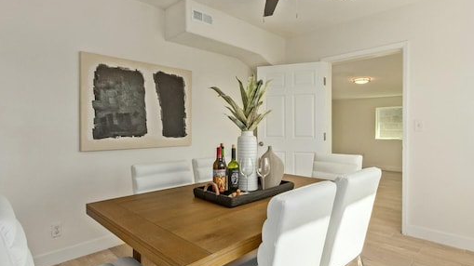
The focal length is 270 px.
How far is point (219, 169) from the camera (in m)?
1.695
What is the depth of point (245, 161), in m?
1.705
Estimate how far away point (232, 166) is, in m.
1.740
